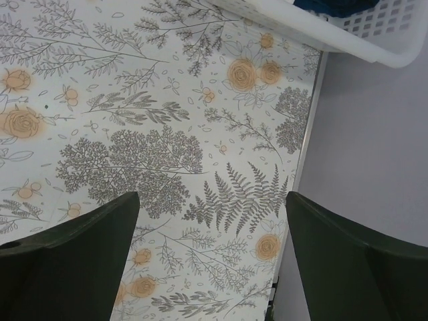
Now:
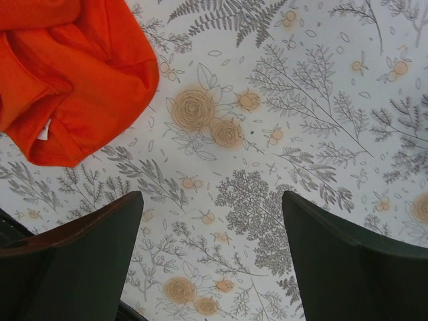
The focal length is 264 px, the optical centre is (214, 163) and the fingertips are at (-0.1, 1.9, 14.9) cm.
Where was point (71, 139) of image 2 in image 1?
out of view
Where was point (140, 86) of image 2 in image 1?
out of view
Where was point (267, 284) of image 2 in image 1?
[176, 226]
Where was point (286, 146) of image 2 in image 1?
[88, 98]
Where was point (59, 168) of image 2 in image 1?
out of view
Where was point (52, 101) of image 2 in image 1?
out of view
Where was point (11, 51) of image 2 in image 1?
out of view
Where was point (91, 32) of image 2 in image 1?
out of view
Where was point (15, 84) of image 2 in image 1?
out of view
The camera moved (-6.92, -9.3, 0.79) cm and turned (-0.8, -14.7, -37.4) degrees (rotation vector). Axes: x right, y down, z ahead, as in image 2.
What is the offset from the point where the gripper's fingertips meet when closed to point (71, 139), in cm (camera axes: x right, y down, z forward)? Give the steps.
Match in image 1: out of view, so can't triangulate
Depth by eye: about 25.9 cm
Right of the camera: about -14.2 cm
Down from the camera: about -2.4 cm
From the fingertips = (right, down, depth) - fingertips = (-14.2, -2.4, 25.9) - (-0.1, 1.9, 14.9) = (-14.1, -4.3, 11.0) cm
Between the fingers? no
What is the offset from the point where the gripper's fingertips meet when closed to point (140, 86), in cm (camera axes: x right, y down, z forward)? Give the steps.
Match in image 1: out of view, so can't triangulate
Depth by eye: about 24.0 cm
Right of the camera = (x - centre x) * depth / focal length = (140 - 214) * 24.0 / 264 = -6.7 cm
Down from the camera = (y - centre y) * depth / focal length = (86 - 163) * 24.0 / 264 = -7.0 cm
From the fingertips = (right, down, depth) - fingertips = (-6.7, -7.0, 24.0) - (-0.1, 1.9, 14.9) = (-6.6, -8.9, 9.1) cm
Between the fingers? no
